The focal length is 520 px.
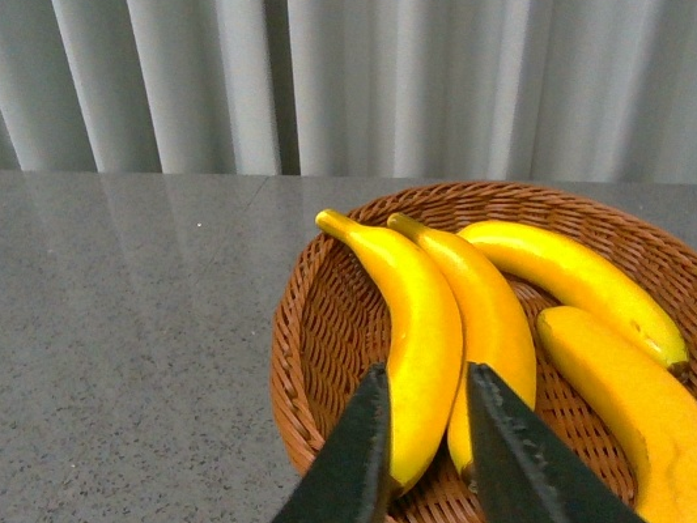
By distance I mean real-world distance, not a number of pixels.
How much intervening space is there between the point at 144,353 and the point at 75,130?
440mm

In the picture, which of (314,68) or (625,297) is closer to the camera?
(625,297)

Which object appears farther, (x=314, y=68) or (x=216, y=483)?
(x=314, y=68)

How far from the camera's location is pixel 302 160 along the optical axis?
638mm

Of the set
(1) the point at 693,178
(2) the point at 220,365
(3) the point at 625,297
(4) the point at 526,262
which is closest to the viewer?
(3) the point at 625,297

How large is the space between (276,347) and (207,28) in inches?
19.15

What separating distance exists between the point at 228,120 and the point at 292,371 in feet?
1.622

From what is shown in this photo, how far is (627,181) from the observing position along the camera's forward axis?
0.623m

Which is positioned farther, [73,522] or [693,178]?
[693,178]

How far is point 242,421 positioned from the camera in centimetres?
29.8

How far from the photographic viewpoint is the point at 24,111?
0.635 meters

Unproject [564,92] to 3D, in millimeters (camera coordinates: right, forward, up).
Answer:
(252, 594, 198)

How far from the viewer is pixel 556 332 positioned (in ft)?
0.977

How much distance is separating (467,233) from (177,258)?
250 millimetres

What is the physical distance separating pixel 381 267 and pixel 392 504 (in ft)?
0.454

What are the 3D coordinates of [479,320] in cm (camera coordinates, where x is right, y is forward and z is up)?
(7.4, 29.1, -3.3)

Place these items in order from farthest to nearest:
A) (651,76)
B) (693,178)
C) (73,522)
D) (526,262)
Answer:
(693,178), (651,76), (526,262), (73,522)

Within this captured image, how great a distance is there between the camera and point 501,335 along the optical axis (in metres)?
0.278

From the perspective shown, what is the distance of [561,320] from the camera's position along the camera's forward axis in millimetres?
301

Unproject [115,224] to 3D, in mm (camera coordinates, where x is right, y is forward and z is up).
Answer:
(-231, 524, 37)

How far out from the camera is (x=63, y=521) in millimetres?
251

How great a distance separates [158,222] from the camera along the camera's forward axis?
20.66 inches

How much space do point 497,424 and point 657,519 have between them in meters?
0.157
